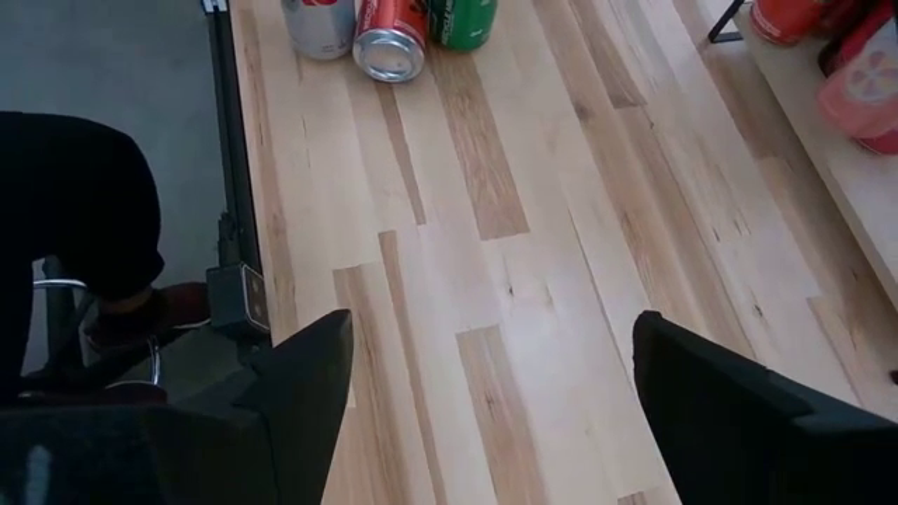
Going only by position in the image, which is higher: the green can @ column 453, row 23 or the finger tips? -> The green can @ column 453, row 23.
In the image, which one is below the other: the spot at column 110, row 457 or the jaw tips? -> The spot at column 110, row 457.
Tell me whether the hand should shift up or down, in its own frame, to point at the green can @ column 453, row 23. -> Up.
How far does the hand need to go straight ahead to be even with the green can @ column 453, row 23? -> 389 mm forward.
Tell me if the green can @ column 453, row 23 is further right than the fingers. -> Nope.
